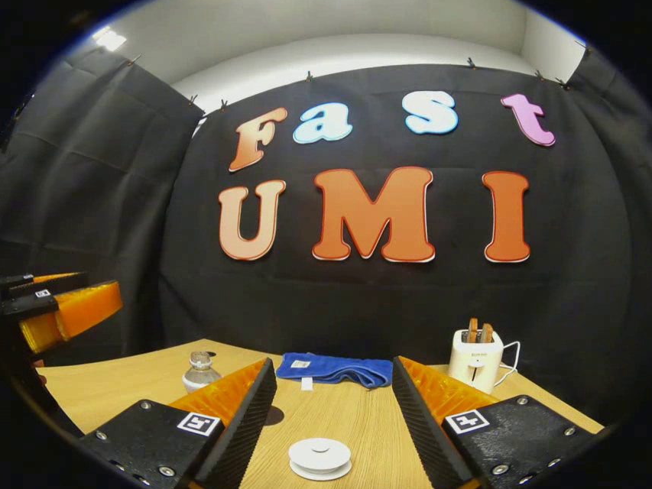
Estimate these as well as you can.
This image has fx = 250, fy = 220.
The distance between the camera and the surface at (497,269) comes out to 551mm.
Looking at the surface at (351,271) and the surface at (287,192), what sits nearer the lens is the surface at (351,271).
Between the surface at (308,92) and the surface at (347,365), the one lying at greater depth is the surface at (308,92).
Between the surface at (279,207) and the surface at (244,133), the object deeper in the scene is the surface at (244,133).
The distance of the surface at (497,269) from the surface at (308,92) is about 1142mm.
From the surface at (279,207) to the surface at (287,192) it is 67mm.
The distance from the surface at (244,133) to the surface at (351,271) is 906mm.
